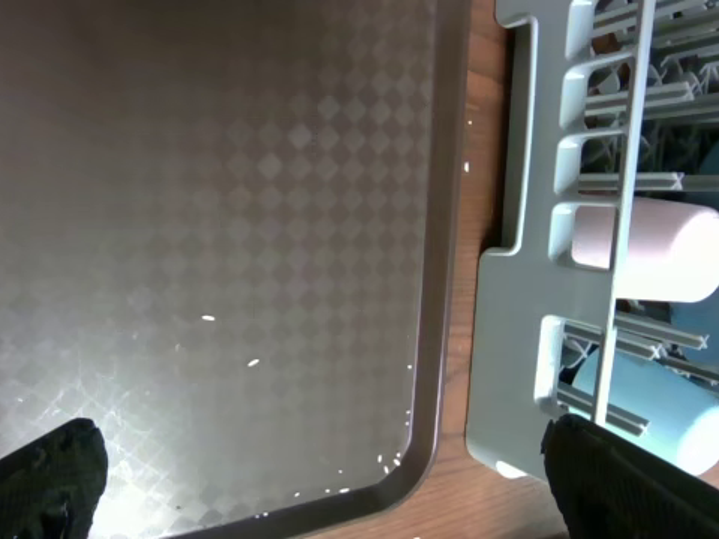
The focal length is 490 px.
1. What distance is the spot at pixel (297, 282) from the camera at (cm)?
29.0cm.
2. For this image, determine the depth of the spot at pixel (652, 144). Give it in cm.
40.7cm.
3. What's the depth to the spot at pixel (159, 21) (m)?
0.233m.
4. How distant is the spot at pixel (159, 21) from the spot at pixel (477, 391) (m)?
0.315m.
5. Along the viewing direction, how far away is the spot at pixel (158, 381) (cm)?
25.8cm.
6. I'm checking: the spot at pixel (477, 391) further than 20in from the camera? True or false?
False.
